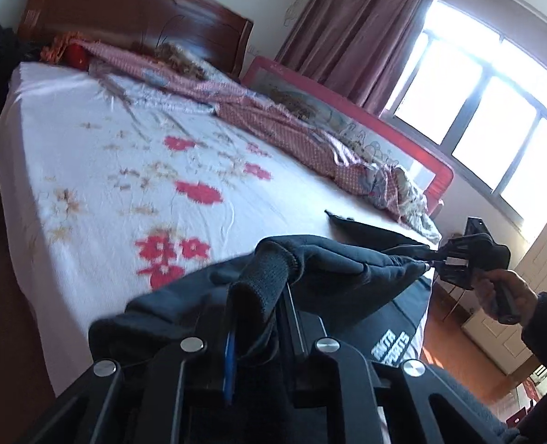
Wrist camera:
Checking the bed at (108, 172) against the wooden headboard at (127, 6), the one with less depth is the bed.
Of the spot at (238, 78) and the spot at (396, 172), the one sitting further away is the spot at (238, 78).
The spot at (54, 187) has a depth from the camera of thirty-one centimetres.
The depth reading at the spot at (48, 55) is seventy-three centimetres.
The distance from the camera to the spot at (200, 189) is fifty-three centimetres.
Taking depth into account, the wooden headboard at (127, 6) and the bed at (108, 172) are one hundred fifty-two centimetres apart.
